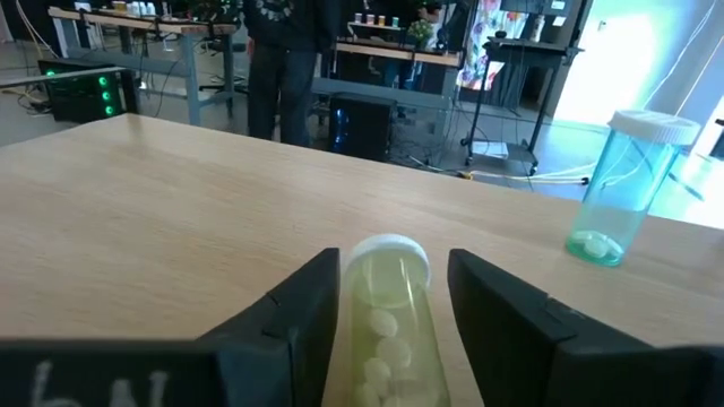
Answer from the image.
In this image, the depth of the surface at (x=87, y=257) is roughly 0.131 m.
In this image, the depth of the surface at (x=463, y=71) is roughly 3.392 m.
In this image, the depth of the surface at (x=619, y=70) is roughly 4.067 m.
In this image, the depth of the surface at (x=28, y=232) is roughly 0.141 m.
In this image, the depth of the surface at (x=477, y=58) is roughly 3.381 m.
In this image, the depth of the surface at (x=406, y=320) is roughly 0.102 m.
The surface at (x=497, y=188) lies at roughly 0.223 m from the camera.
